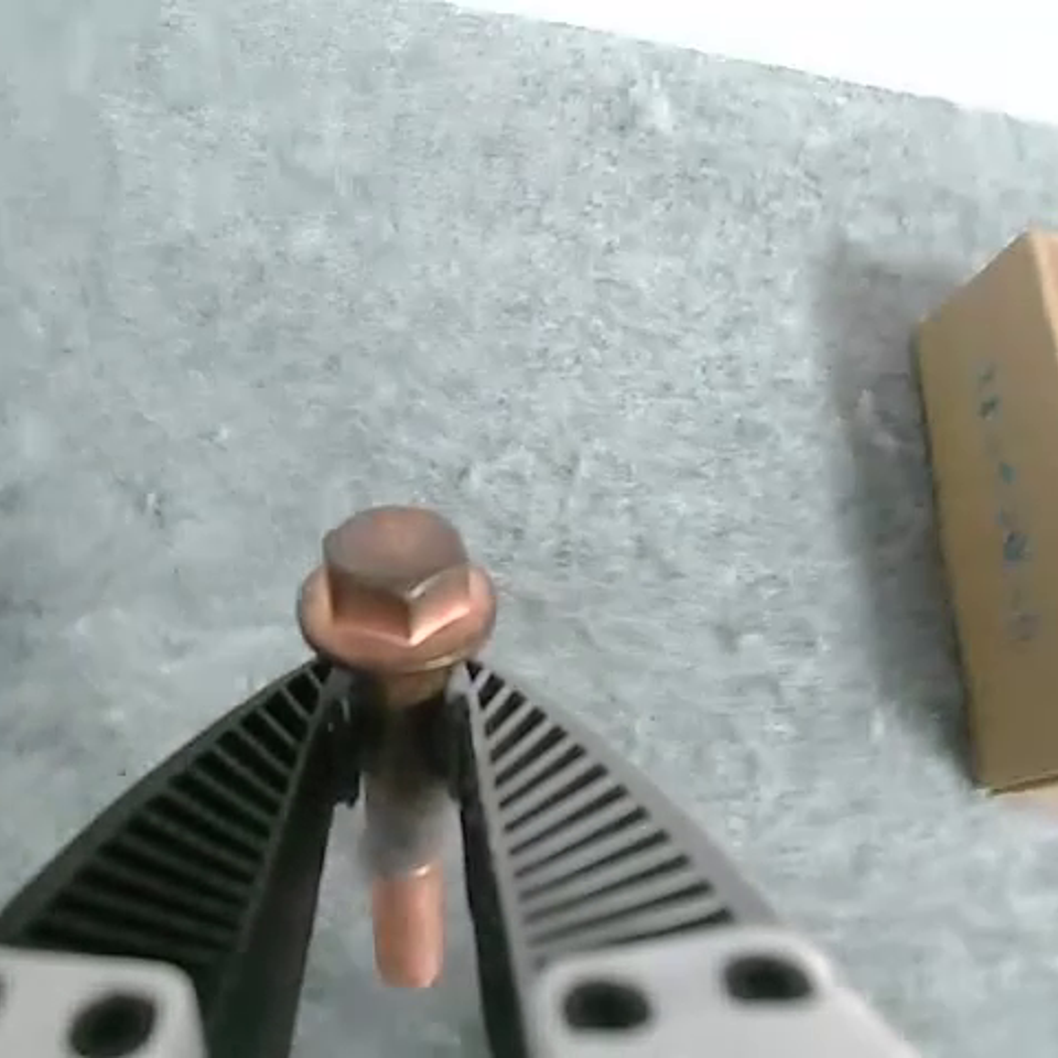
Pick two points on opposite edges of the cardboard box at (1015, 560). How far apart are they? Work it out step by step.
Actual size ≈ 15.4 cm
Opposite edges: (1015, 243), (1015, 790)
Size in pixels = 790 − 243 = 547 px
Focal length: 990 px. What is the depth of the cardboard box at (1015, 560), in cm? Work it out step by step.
Depth = focal length × actual size ÷ size in pixels = 990 × 15.4 ÷ 547 = 27.9 cm
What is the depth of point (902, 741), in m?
0.264
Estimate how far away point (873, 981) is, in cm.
23.4
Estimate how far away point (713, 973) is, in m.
0.072
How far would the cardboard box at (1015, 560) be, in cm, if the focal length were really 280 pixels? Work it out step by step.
Depth = focal length × actual size ÷ size in pixels = 280 × 15.4 ÷ 547 = 7.9 cm
